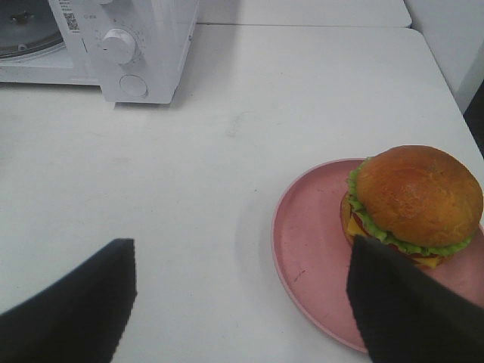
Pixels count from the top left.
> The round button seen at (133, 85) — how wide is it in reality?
34 millimeters
